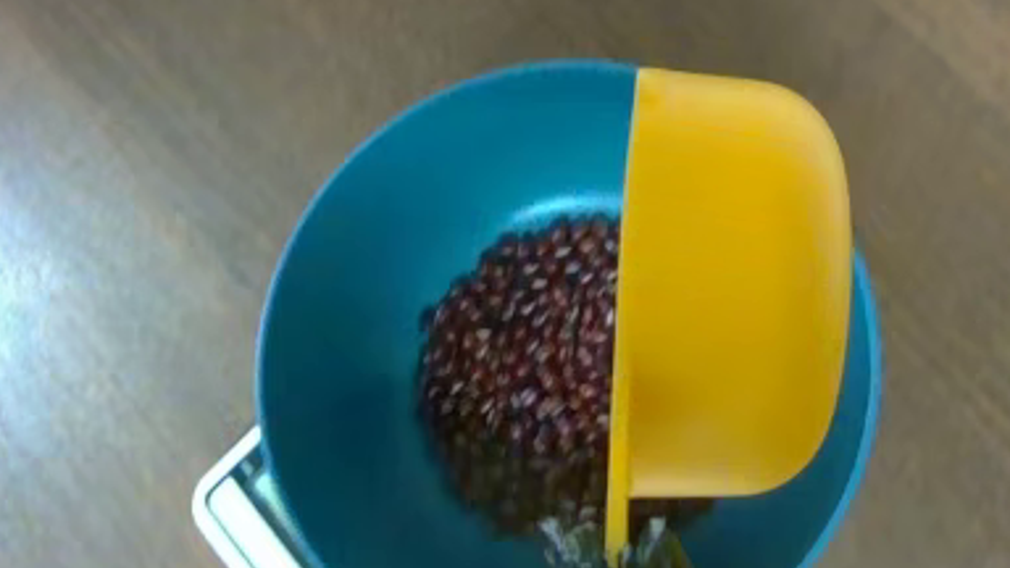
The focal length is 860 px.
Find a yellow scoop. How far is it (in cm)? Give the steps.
Position in the image: (735, 193)
Endpoints: (723, 496), (745, 78)
Apparent size = √((745 − 723)² + (496 − 78)²) = 419 px
Actual size ≈ 5.7 cm
Depth = focal length × actual size ÷ apparent size = 860 × 5.7 ÷ 419 = 11.7 cm
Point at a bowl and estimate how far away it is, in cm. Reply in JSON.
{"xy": [501, 156], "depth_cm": 27.9}
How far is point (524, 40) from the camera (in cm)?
36.5
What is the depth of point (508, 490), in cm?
28.0
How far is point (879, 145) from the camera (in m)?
0.345
